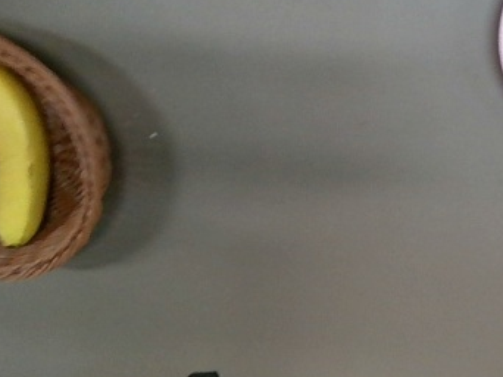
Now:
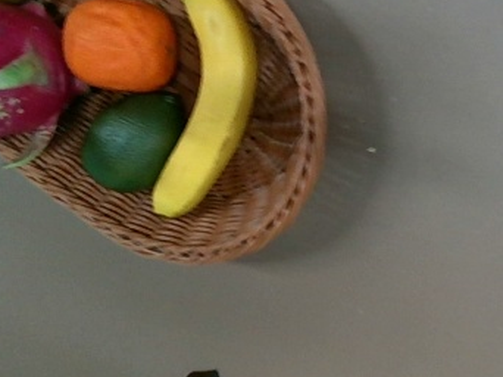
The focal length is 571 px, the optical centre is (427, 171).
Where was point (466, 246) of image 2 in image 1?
[258, 192]
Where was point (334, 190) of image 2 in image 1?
[143, 183]
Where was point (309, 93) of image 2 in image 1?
[66, 111]
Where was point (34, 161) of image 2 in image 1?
out of view
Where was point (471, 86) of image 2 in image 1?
[207, 67]
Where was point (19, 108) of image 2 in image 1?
out of view
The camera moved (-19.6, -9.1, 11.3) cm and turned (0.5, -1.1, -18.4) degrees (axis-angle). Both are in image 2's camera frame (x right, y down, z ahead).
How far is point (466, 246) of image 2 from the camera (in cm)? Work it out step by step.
In image 1: (258, 192)
Lens distortion: small
With the camera's turn undone = (258, 192) rotated by (-0.5, 1.1, 18.4) degrees = (271, 144)
Disparity in x = 271 - 466 = -195 px
Pixels from centre = 271 - 427 = -156 px
Depth = (focal length × move right - pixels from centre × move ahead) / disparity = (571 × (-19.6) - (-156) × 11.3) / (-195) = (-11191.6 - (-1762.8)) / (-195) = -9428.8 / (-195) = 48.4 cm
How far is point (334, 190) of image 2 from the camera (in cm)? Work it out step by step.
In image 1: (143, 183)
Lens distortion: small
With the camera's turn undone = (143, 183) rotated by (-0.5, 1.1, 18.4) degrees = (166, 100)
Disparity in x = 166 - 334 = -168 px
Pixels from centre = 166 - 427 = -261 px
Depth = (focal length × move right - pixels from centre × move ahead) / disparity = (571 × (-19.6) - (-261) × 11.3) / (-168) = (-11191.6 - (-2949.3)) / (-168) = -8242.3 / (-168) = 49.1 cm
